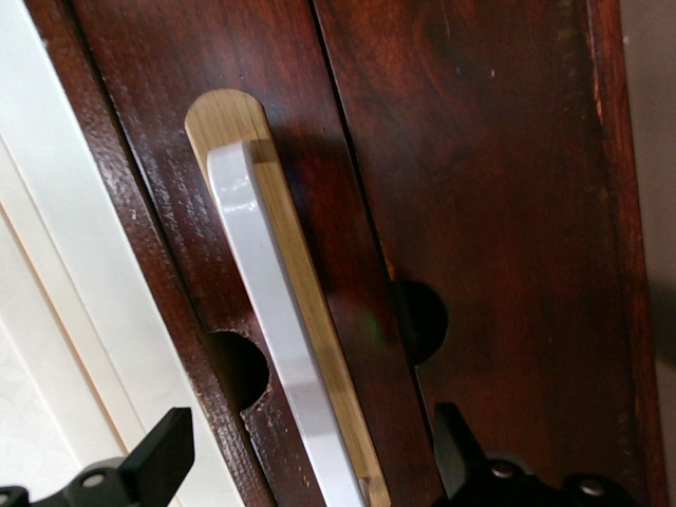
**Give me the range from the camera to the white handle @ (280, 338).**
About 143 mm

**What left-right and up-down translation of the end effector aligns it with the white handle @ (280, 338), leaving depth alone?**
9 mm to the left, 28 mm up

